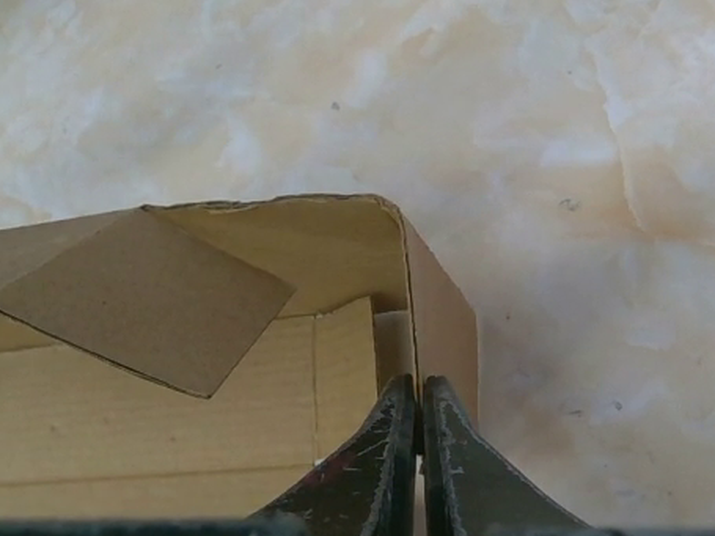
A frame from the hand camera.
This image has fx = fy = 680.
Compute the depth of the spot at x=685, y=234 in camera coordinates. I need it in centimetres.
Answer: The camera is 19.6 centimetres from the spot at x=685, y=234.
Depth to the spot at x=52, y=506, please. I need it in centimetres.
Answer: Close to 24.1 centimetres.
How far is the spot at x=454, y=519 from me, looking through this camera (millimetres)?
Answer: It's 74 millimetres away.
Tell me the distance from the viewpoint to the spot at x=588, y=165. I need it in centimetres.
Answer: The depth is 21.6 centimetres.
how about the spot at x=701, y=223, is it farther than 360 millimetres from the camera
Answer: No
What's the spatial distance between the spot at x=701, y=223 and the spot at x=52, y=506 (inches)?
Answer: That's roughly 9.2 inches.
